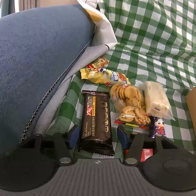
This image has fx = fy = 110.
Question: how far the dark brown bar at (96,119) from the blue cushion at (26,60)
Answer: 12.9 cm

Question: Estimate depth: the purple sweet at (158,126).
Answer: 16.1 cm

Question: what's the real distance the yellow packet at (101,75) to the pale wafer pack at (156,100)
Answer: 12.4 cm

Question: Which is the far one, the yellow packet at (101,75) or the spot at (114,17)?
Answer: the spot at (114,17)

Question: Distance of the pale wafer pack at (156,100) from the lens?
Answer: 16.5 cm

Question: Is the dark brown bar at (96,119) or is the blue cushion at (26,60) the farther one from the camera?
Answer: the dark brown bar

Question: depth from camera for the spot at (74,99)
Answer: 18.3 cm

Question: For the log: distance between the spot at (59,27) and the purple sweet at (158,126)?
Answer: 24.1 cm

